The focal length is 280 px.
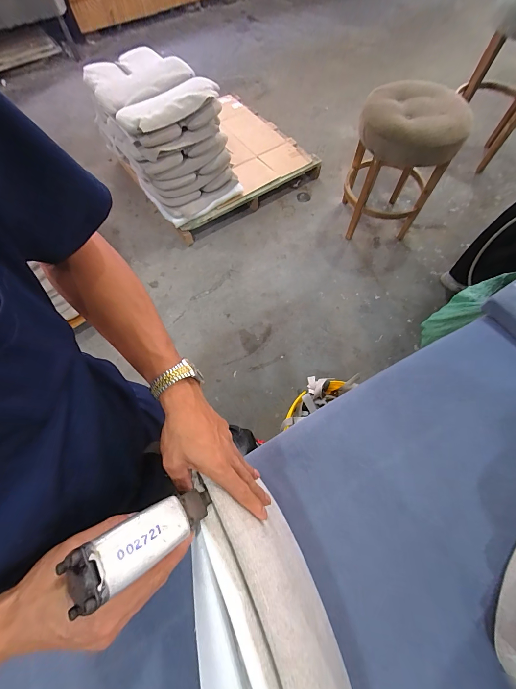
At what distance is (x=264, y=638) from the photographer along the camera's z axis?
25.5 cm

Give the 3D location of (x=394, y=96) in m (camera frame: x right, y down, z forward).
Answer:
(0.571, -1.033, 1.174)

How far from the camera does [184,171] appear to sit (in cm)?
144.3

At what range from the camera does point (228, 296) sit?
1.553 m

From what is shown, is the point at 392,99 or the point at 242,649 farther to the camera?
the point at 392,99

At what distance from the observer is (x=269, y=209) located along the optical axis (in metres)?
1.803

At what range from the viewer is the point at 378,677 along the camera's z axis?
381 millimetres

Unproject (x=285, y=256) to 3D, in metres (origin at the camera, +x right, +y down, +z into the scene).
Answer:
(0.160, -0.512, 1.631)

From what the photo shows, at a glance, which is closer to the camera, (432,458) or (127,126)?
(432,458)

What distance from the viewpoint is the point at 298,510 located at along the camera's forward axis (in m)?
0.459

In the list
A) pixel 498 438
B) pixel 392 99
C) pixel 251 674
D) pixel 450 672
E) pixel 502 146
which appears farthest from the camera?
pixel 502 146

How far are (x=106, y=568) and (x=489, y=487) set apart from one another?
558 millimetres

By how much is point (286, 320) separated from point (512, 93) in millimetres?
1777

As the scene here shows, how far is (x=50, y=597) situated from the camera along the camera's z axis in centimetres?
21.7

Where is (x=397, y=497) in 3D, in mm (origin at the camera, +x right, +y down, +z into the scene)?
(231, 253, 466)

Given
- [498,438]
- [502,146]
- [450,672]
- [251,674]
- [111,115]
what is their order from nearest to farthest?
[251,674]
[450,672]
[498,438]
[111,115]
[502,146]

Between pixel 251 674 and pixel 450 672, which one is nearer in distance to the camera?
pixel 251 674

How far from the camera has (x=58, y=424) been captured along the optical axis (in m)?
0.249

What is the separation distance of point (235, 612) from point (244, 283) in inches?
57.08

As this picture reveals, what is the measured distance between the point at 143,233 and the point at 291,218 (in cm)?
92.6

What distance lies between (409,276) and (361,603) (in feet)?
4.909

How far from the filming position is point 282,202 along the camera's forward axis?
1.813 metres

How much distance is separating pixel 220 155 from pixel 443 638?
185.5 cm
